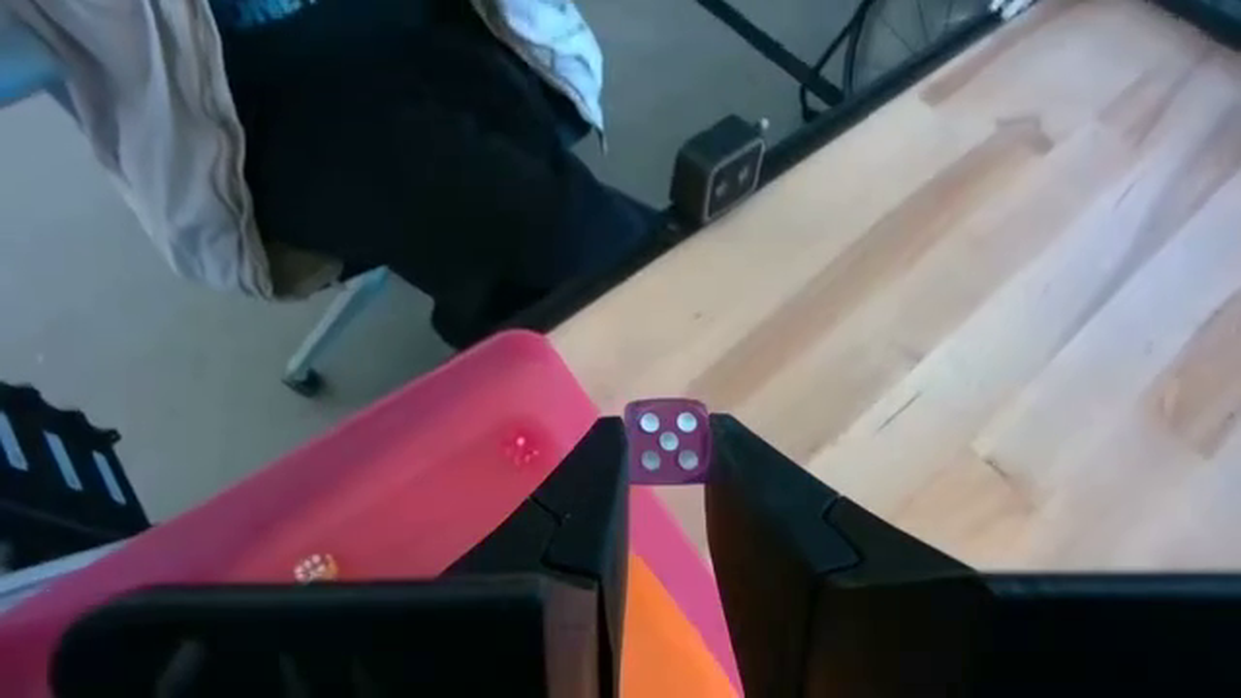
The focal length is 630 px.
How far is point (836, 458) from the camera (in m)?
0.321
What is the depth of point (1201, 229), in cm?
39.8
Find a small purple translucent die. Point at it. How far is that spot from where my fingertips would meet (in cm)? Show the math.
Where the fingertips would meet: at (679, 454), depth ≈ 10.9 cm
Small purple translucent die: at (666, 419), depth ≈ 10.5 cm
Forward = object depth - fingertip depth = 10.5 - 10.9 = -0.4 cm
Right of the fingertips ≈ -0.3 cm
Down from the fingertips ≈ -0.6 cm
Straight-line distance = sqrt(forward^2 + right^2 + down^2) = sqrt((-0.4)^2 + (-0.3)^2 + (-0.6)^2) = 0.8 cm
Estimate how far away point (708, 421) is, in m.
0.103
